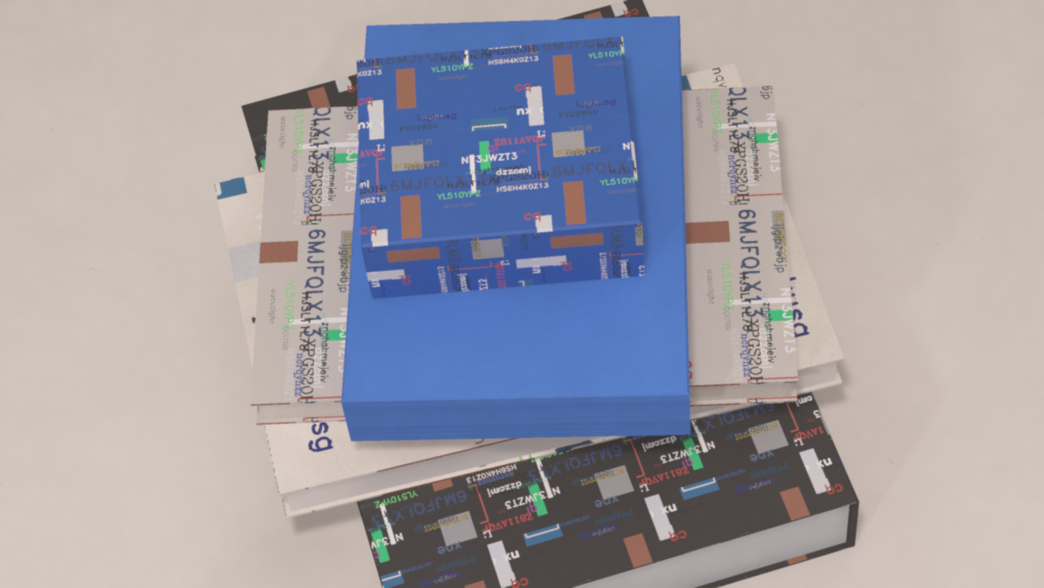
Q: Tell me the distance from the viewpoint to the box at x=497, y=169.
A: around 29.9 inches
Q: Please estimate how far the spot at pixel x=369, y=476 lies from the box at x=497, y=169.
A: around 4.3 inches
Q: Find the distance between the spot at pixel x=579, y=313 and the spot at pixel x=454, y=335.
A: around 1.6 inches
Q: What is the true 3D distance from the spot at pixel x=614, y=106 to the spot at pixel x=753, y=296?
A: around 3.1 inches
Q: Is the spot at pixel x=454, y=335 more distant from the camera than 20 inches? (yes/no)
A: yes
